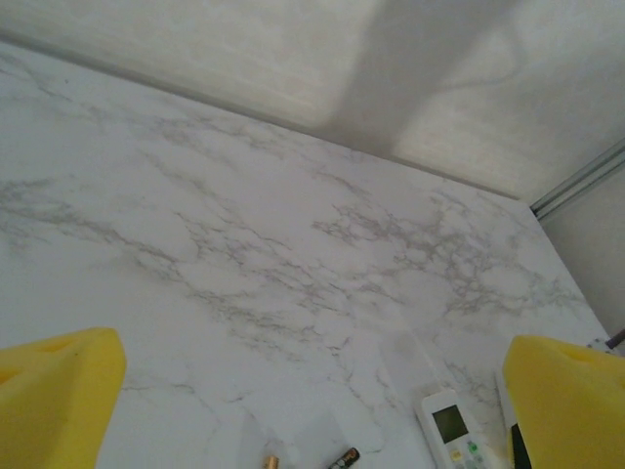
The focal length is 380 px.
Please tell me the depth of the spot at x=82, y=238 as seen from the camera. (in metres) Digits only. 0.311
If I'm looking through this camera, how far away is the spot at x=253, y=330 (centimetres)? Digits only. 33.7
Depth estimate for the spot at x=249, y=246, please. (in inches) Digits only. 15.3
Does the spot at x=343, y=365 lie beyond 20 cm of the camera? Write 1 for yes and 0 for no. 1
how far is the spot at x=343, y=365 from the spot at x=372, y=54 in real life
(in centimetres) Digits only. 38.3
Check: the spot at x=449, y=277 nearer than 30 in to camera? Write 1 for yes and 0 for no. 1
